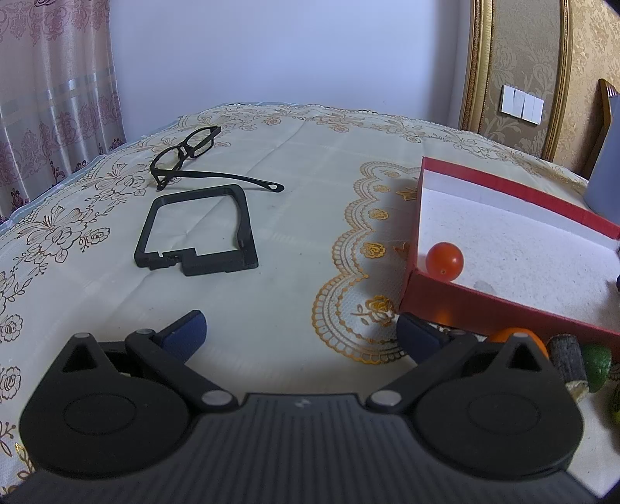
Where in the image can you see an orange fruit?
[535,340]

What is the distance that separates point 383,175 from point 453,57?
724 mm

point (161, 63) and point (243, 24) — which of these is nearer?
point (243, 24)

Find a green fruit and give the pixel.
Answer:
(598, 365)

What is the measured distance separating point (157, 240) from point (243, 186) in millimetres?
109

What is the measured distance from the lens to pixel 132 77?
80.8 centimetres

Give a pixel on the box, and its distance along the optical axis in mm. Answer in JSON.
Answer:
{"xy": [476, 308], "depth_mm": 131}

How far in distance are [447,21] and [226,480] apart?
1028 millimetres

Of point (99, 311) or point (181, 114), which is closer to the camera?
point (99, 311)

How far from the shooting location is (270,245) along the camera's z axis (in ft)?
0.694

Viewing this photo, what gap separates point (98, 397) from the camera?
0.049 metres

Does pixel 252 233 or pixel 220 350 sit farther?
pixel 252 233

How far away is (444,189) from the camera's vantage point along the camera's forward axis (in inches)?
10.83

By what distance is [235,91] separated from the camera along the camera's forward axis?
32.82 inches

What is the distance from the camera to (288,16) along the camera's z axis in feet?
2.209

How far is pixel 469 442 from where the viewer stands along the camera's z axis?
1.58 inches

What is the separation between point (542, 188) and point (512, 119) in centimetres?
53.5

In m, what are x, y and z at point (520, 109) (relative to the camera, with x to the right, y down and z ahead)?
(0.679, -0.424, 0.632)

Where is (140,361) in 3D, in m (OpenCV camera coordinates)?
(-0.049, 0.035, 0.072)

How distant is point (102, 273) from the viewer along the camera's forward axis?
18.0cm
